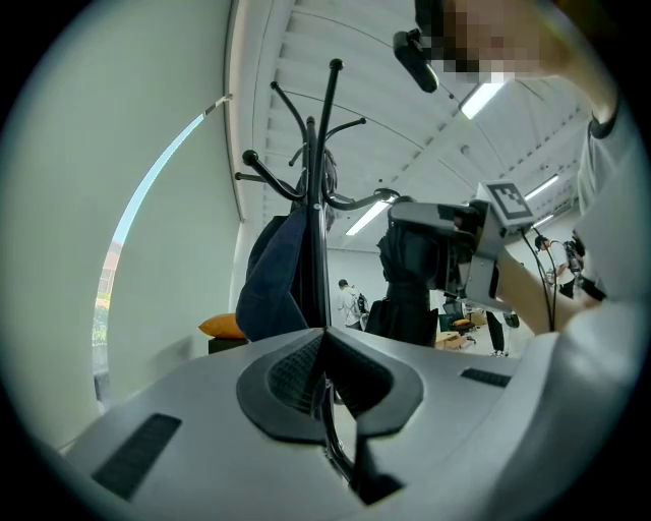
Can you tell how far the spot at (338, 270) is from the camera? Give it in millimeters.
~3561 millimeters
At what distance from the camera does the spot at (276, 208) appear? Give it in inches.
~100 inches
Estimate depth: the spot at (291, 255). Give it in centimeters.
~18 centimeters
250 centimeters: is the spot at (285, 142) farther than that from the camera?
No
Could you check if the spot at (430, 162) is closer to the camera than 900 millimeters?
No
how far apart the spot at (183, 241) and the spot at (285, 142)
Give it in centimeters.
~145 centimeters
